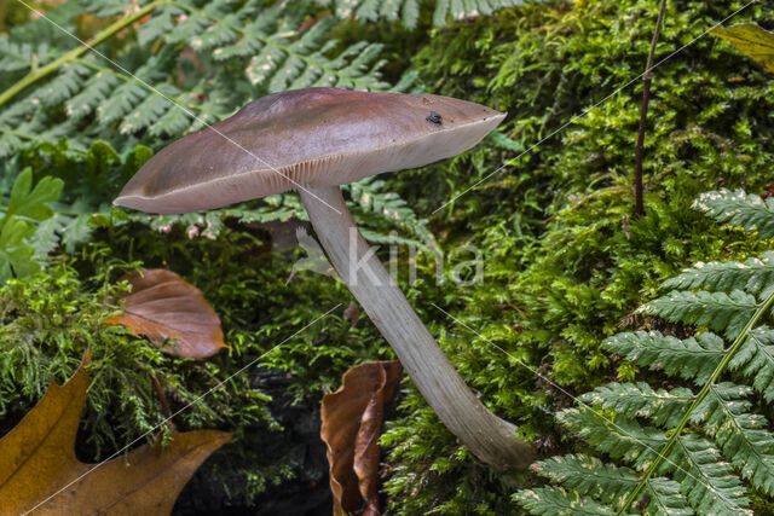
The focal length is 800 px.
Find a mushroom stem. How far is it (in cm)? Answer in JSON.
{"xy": [410, 336], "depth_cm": 21.1}
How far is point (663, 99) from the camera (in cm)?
25.9
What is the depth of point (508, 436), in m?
0.21
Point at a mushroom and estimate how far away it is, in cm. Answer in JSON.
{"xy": [317, 172], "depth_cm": 19.3}
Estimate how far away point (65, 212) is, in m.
0.28
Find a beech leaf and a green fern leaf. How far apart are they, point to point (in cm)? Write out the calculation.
Beech leaf: at (171, 314), depth ≈ 24.7 cm
Green fern leaf: at (671, 353), depth ≈ 17.8 cm
Offset in the image plane ≈ 13.0 cm
Depth offset = 24.7 − 17.8 = 6.9 cm
Total distance = √(offset in the image plane² + depth offset²) = √(13.0² + 6.9²) = 14.7 cm
